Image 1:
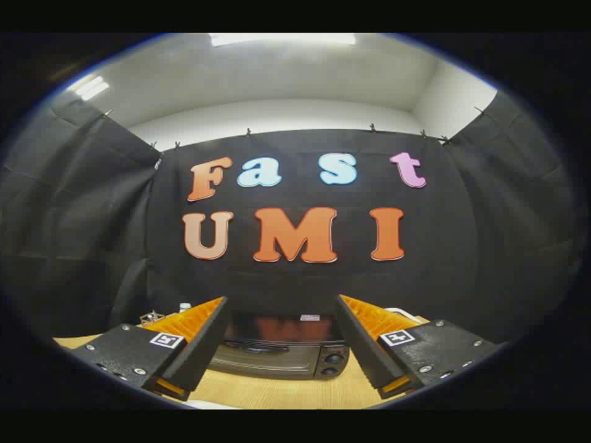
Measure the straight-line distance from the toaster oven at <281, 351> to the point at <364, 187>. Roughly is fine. 79 cm
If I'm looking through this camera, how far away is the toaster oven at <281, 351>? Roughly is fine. 29 cm
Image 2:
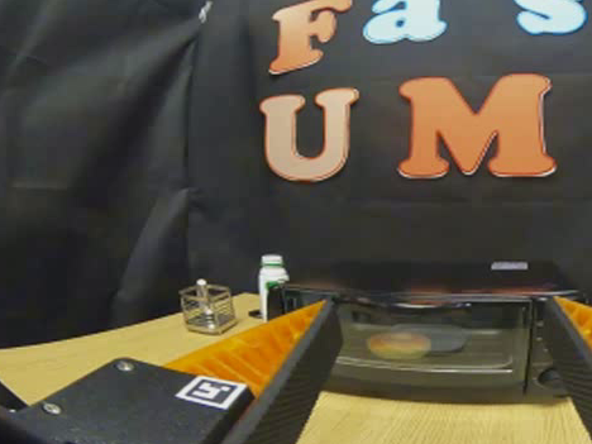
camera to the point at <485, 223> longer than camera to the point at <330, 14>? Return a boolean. false
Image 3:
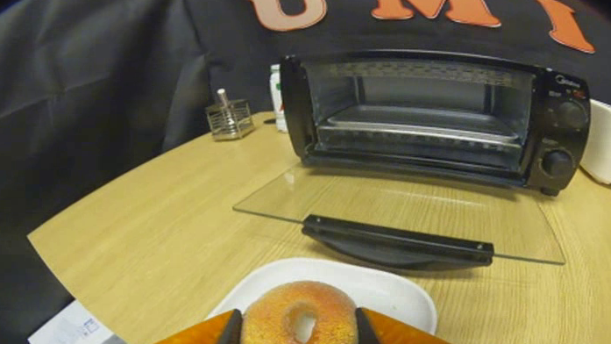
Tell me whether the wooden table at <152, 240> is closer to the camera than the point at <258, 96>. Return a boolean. true
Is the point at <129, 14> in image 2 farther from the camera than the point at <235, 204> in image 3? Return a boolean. true
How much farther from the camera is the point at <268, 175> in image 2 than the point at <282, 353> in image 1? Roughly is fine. 81 cm
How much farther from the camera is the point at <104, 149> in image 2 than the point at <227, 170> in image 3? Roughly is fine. 56 cm
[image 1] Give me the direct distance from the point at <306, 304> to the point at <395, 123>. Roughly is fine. 190 cm
